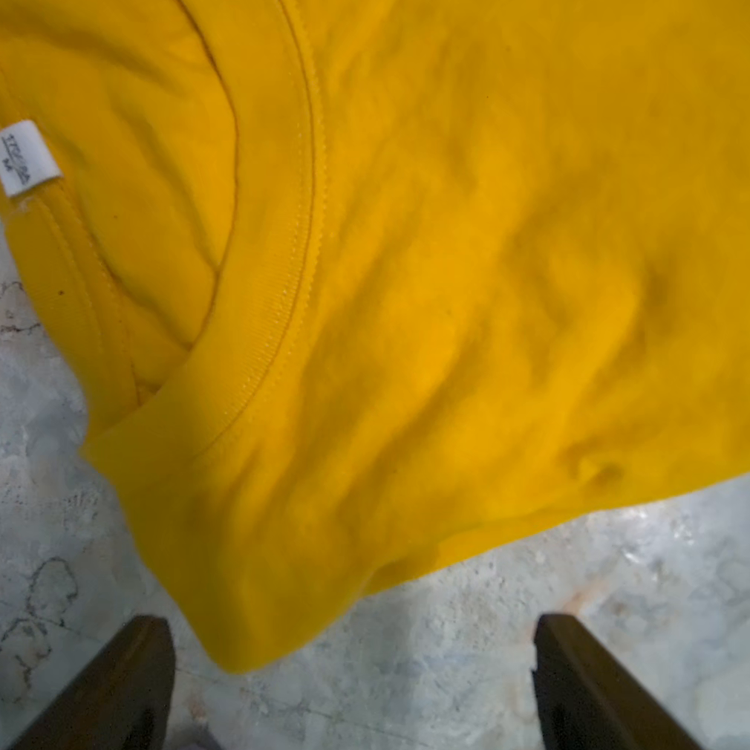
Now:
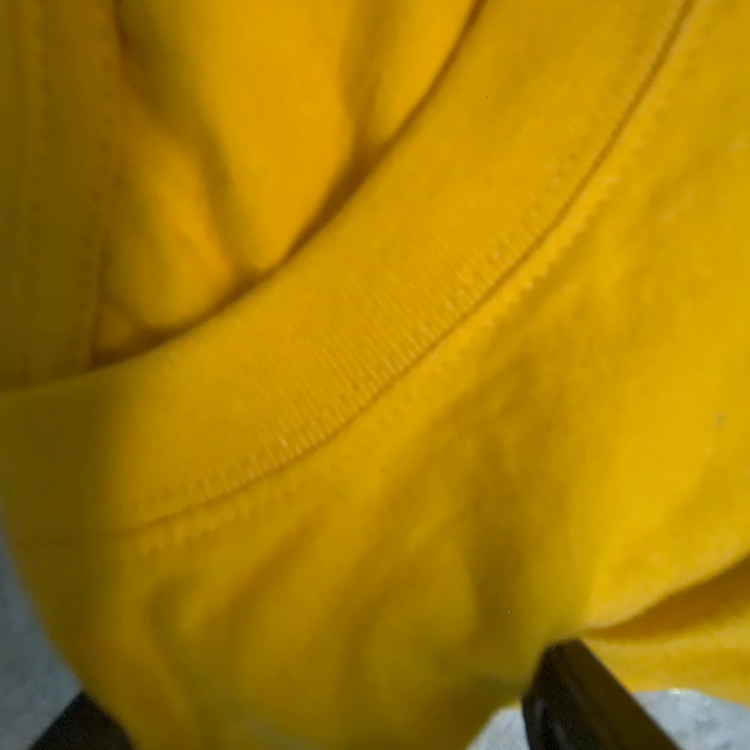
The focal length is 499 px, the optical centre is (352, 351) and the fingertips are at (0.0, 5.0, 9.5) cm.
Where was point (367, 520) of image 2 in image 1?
[285, 444]
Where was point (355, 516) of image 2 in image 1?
[277, 437]
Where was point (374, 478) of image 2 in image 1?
[281, 416]
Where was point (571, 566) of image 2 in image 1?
[399, 431]
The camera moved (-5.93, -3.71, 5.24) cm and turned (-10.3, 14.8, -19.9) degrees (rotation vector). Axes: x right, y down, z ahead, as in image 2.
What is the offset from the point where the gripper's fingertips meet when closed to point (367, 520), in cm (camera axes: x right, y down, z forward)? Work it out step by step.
Same point in image 1: (285, 444)
Lens distortion: small
With the camera's turn undone = (285, 444) rotated by (10.3, -14.8, 19.9) degrees = (136, 305)
Disparity in x = 136 - 367 = -231 px
Pixels from centre = 136 - 352 = -216 px
Depth = (focal length * move right - pixels from centre * move ahead) / disparity = (499 * (-5.93) - (-216) * 5.24) / (-231) = (-2959.07 - (-1131.84)) / (-231) = -1827.23 / (-231) = 7.9 cm
Right of the camera ~ 0.2 cm
Down from the camera ~ 2.5 cm
Offset = (right, down, depth) - fingertips = (0.2, 2.5, 7.9) - (0.0, 5.0, 9.5) = (0.2, -2.5, -1.6) cm
Would closing now pinch that exact spot? no
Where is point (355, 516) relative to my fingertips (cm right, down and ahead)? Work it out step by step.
Same point in image 1: (277, 437)
Lens distortion: small
With the camera's turn undone = (277, 437) rotated by (10.3, -14.8, 19.9) degrees = (129, 295)
Disparity in x = 129 - 355 = -226 px
Pixels from centre = 129 - 352 = -223 px
Depth = (focal length * move right - pixels from centre * move ahead) / disparity = (499 * (-5.93) - (-223) * 5.24) / (-226) = (-2959.07 - (-1168.52)) / (-226) = -1790.55 / (-226) = 7.9 cm
Right of the camera = (x - centre x) * depth / focal length = (355 - 352) * 7.9 / 499 = 0.0 cm
Down from the camera = (y - centre y) * depth / focal length = (516 - 351) * 7.9 / 499 = 2.6 cm
Offset = (right, down, depth) - fingertips = (0.0, 2.6, 7.9) - (0.0, 5.0, 9.5) = (0.0, -2.4, -1.6) cm
Would closing now pinch that exact spot? no
